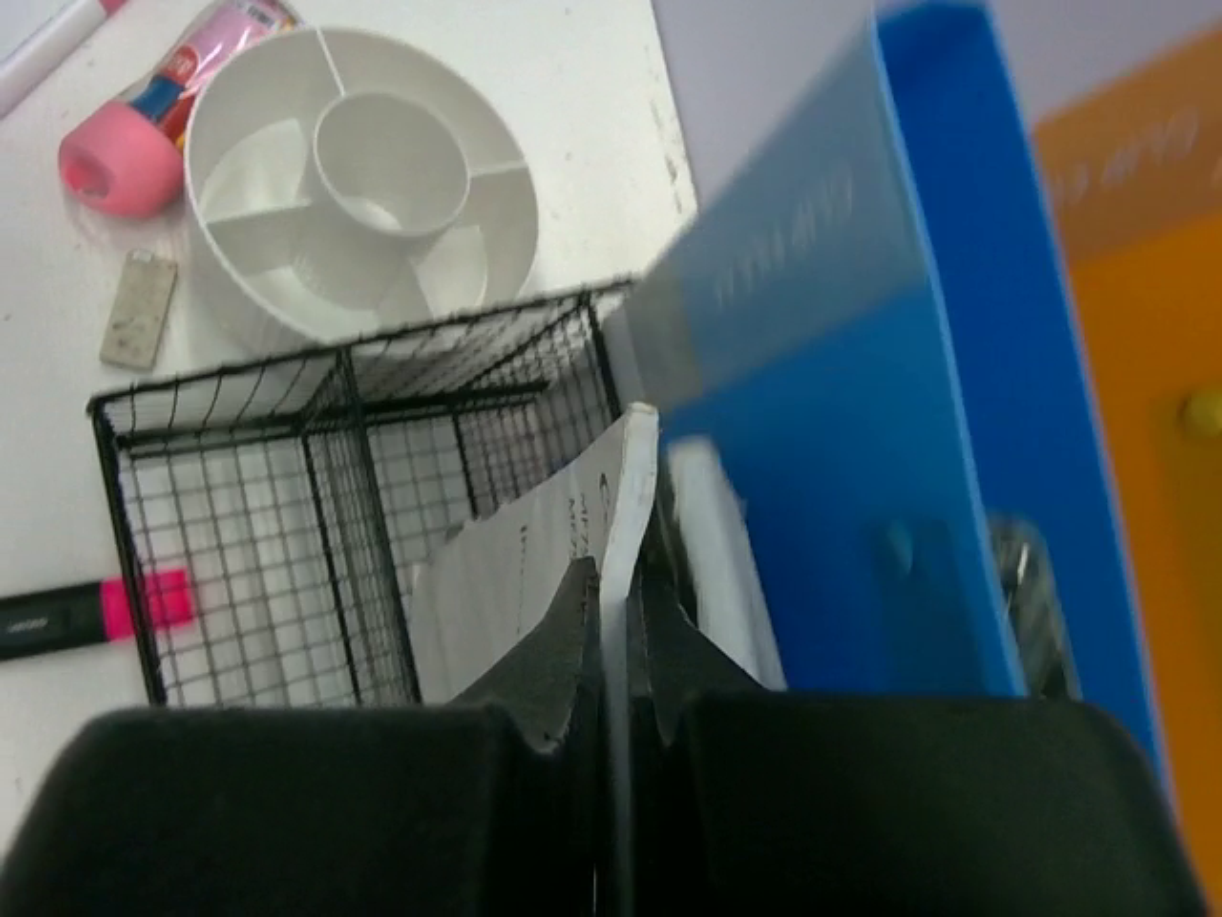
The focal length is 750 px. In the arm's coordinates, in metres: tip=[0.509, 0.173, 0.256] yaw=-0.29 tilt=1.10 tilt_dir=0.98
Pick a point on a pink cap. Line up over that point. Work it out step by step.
Pink cap: pixel (121, 167)
Spot straight below the gripper: (348, 592)
Offset right in the picture ≈ -0.111 m
Offset up in the picture ≈ 0.182 m
Picture right, in the arm's axes = (cos(yaw), sin(yaw)) = (cos(-0.29), sin(-0.29)) = (0.958, -0.286)
Picture up, in the arm's axes = (-sin(yaw), cos(yaw)) = (0.286, 0.958)
Move = offset right × picture right + offset up × picture up = -0.111 × (0.958, -0.286) + 0.182 × (0.286, 0.958) = (-0.054, 0.206) m
Goal = tip + move = (0.509, 0.173) + (-0.054, 0.206) = (0.455, 0.379) m
Length of the move = √((-0.054)² + 0.206²) = 0.213 m
Lined up already (within 0.02 m)? 0.213 ≥ 0.02, so no
